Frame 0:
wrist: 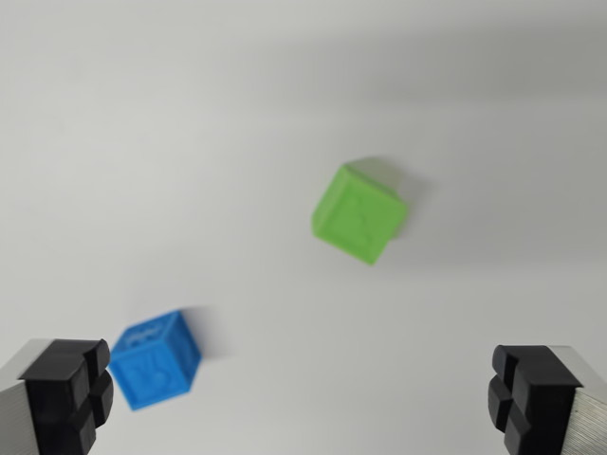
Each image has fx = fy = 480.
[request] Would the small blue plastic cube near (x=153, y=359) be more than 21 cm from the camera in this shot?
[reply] Yes
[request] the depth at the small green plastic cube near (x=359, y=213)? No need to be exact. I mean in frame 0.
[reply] The small green plastic cube near (x=359, y=213) appears at a camera distance of 36 cm.
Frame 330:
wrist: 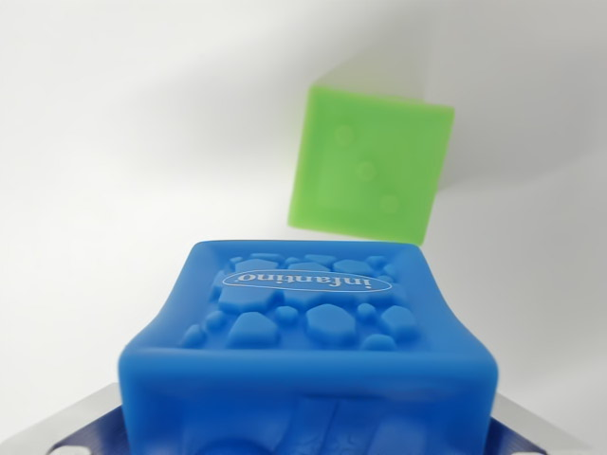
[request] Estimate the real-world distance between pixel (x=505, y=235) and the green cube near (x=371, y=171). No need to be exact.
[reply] Straight-line distance, pixel (x=505, y=235) to the green cube near (x=371, y=171): 10 cm.
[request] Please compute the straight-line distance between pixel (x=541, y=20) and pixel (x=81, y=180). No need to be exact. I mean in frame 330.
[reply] distance from pixel (x=541, y=20) to pixel (x=81, y=180) is roughly 23 cm
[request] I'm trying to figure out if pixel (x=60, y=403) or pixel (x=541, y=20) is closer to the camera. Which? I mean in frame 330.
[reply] Comparing pixel (x=60, y=403) with pixel (x=541, y=20), the nearer to the camera is pixel (x=541, y=20).
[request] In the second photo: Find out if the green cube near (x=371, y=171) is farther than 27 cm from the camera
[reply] No
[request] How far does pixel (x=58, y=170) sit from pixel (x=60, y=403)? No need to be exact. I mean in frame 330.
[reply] The vector from pixel (x=60, y=403) to pixel (x=58, y=170) has a length of 13 cm.
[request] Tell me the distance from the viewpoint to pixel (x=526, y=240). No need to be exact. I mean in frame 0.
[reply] Looking through the camera, pixel (x=526, y=240) is about 43 cm away.
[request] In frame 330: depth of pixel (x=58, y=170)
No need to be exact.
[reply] From where the picture was taken, pixel (x=58, y=170) is about 24 cm away.
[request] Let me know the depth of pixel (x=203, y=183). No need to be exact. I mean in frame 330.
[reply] The distance from the camera to pixel (x=203, y=183) is 24 cm.
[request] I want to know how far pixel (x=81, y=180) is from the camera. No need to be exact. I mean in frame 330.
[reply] In camera coordinates, pixel (x=81, y=180) has a depth of 24 cm.
